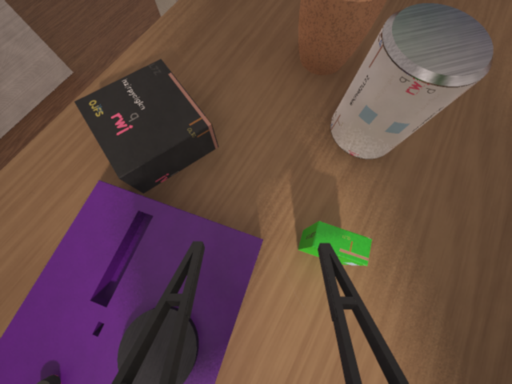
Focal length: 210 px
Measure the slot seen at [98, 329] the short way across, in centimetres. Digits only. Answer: 0.5
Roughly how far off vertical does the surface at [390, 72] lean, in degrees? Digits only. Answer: 0
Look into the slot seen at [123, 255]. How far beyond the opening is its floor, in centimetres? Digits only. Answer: 1.4
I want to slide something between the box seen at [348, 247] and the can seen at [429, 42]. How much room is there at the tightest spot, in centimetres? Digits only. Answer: 9.4
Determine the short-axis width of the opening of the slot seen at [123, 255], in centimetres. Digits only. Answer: 1.4
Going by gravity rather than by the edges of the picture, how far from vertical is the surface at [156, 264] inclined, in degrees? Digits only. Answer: 90
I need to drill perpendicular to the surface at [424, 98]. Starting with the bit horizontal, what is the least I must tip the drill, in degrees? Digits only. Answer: 0
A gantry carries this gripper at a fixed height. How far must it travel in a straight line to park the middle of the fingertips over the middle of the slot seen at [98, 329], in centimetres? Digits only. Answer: 13.0
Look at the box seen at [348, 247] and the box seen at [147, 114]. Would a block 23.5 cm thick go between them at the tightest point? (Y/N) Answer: N
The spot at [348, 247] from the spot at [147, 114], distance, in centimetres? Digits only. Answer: 20.5
